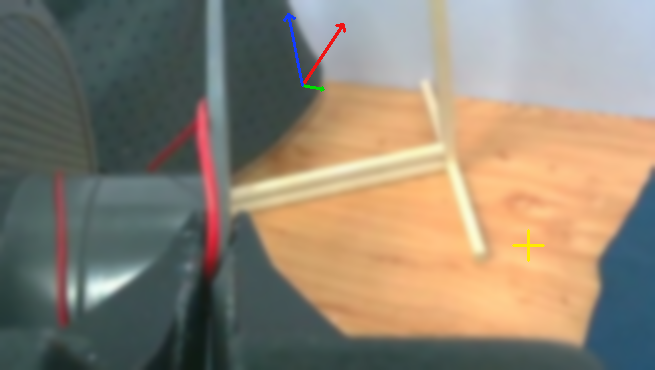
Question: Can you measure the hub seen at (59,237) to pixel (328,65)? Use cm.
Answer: 78.9 cm

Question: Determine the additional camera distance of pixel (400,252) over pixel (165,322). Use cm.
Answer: 67.7 cm

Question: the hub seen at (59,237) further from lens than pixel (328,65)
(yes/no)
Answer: no

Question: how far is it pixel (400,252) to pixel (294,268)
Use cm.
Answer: 12.5 cm

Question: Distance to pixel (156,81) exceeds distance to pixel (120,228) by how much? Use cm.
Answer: 46.5 cm

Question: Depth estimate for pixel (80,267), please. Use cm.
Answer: 16.3 cm

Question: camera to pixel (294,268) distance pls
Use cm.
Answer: 77.2 cm

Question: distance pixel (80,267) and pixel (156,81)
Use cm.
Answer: 50.0 cm

